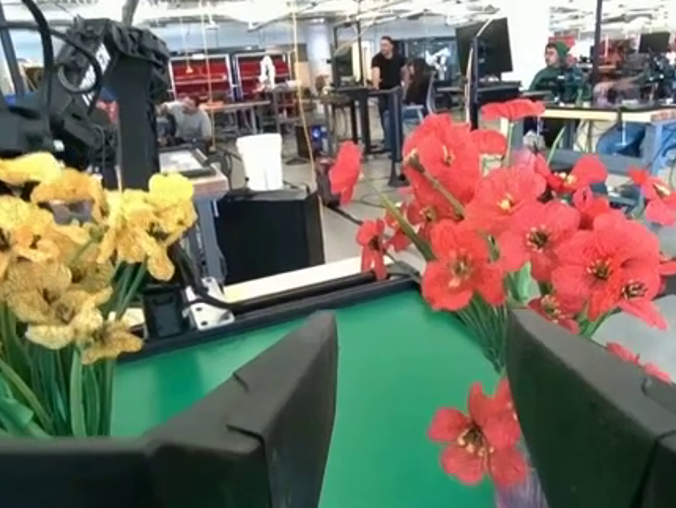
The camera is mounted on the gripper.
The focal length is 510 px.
viewer distance to the spot at pixel [319, 26]:
494.0 cm
the spot at pixel [604, 220] or the spot at pixel [528, 404] farther away:
the spot at pixel [604, 220]
the spot at pixel [358, 314] farther than the spot at pixel [46, 261] by:
53.3 cm
the spot at pixel [221, 212] camera depth:
293.4 cm
est. distance the spot at pixel [46, 261] to the spot at pixel [604, 220]:
22.7 cm
